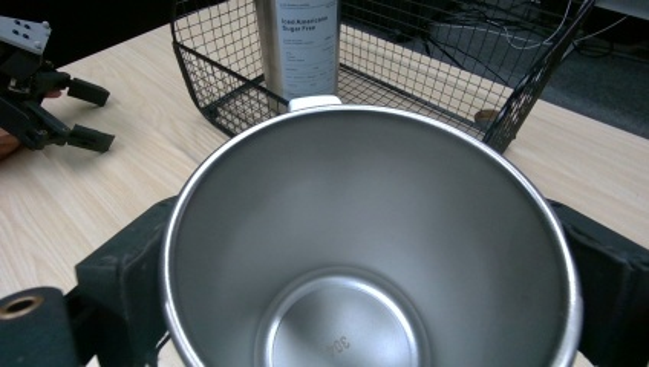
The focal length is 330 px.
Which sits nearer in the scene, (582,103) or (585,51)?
(582,103)

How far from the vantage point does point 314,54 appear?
0.33 metres

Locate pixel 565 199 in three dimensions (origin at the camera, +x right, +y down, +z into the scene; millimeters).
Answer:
(244, 17, 333)

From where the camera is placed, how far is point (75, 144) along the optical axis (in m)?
0.35

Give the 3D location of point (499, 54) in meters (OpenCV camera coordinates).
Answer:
(0.878, -0.645, 1.650)

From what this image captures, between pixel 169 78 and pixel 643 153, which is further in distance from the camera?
pixel 169 78

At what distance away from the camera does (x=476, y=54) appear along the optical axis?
1.66 metres

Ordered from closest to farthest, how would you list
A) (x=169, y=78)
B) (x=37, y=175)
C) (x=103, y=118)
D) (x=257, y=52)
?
1. (x=37, y=175)
2. (x=103, y=118)
3. (x=169, y=78)
4. (x=257, y=52)

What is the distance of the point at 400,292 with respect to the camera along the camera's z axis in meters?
0.10

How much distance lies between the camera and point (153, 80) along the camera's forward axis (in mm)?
477

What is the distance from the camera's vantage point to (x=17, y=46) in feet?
1.00

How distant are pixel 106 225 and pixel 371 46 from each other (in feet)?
1.45

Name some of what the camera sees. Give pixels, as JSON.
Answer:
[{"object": "steel cup", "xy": [368, 253]}]

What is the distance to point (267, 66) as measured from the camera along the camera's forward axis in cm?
36.2

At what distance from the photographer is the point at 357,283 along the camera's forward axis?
107mm

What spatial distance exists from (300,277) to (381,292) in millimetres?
26

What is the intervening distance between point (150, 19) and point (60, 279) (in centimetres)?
110.9

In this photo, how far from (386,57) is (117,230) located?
1.399 feet
